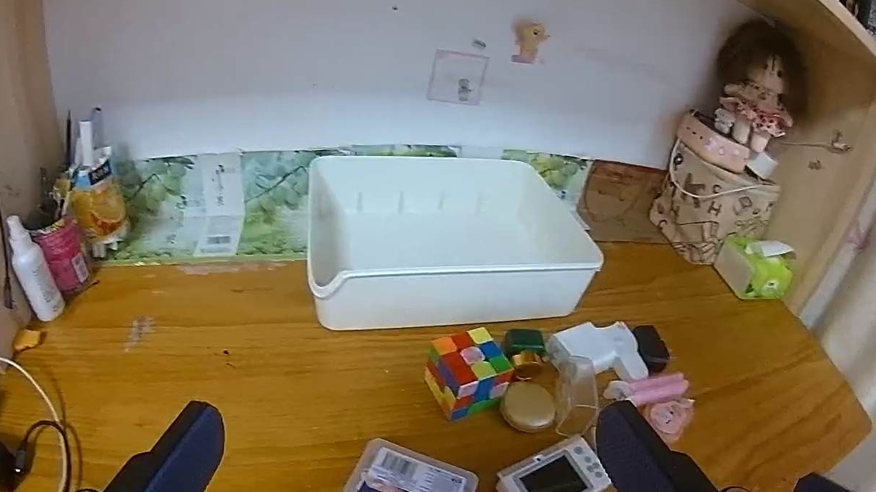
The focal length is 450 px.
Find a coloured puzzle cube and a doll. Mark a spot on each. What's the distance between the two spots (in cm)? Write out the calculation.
Coloured puzzle cube: at (467, 373), depth ≈ 36.0 cm
Doll: at (761, 64), depth ≈ 47.6 cm
Gap across the image ≈ 65.8 cm
Depth gap = 47.6 − 36.0 = 11.6 cm
Straight-line distance = √(gap across the image² + depth gap²) = √(65.8² + 11.6²) = 66.8 cm
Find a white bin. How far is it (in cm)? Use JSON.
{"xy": [410, 242], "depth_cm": 59.1}
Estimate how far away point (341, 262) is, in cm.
54.3
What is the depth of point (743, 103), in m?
0.518
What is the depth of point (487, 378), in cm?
35.8
